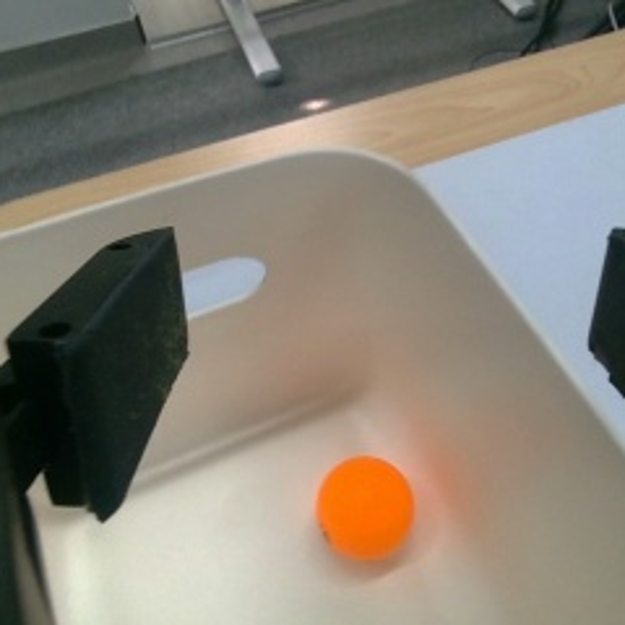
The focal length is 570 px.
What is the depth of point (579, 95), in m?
0.449
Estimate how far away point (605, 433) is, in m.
0.122
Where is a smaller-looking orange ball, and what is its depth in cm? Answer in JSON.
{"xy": [363, 501], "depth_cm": 23.1}
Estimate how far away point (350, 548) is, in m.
0.225
